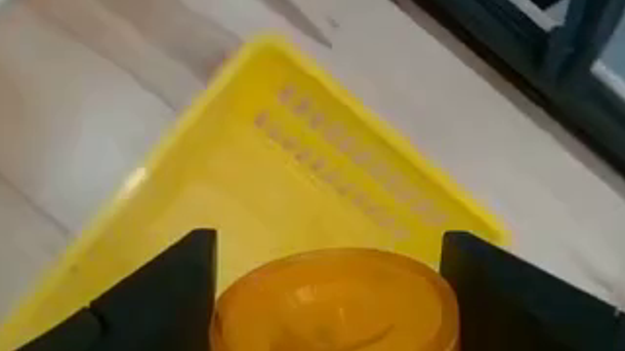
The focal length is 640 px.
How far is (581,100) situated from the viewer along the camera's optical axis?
11.74 inches

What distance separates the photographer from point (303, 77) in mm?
214

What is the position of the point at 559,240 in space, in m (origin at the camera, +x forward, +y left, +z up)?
(0.299, -0.112, -0.030)

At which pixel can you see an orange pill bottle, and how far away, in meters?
(333, 350), 0.088 meters

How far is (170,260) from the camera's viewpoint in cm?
9.1

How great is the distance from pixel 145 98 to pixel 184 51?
2.6cm

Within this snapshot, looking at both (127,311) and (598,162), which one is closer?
(127,311)

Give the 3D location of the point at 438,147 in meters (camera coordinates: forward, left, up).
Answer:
(0.287, -0.056, 0.013)

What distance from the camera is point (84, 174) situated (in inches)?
9.30

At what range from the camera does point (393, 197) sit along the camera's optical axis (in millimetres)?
238

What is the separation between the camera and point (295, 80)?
0.218 metres

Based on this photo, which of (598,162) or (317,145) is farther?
(598,162)

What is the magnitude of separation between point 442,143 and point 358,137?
0.078 metres

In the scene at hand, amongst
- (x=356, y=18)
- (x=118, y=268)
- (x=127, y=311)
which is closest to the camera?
(x=127, y=311)

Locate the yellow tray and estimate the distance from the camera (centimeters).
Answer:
(270, 164), 25.6 centimeters

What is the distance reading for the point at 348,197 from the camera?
0.842ft

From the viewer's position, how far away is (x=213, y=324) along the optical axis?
3.74 inches

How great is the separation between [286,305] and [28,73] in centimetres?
18.4

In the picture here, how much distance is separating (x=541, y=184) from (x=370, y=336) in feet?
0.765
